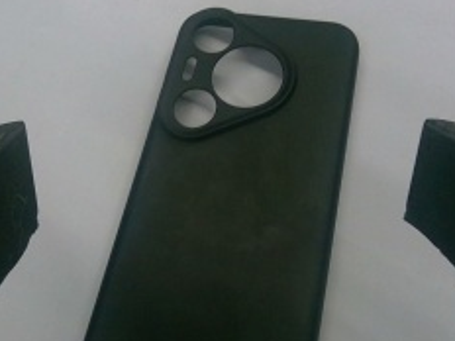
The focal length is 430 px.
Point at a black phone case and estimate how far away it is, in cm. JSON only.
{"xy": [208, 316], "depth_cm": 14.5}
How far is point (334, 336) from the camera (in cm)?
14.5
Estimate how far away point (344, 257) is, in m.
0.15
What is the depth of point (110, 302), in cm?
15.3
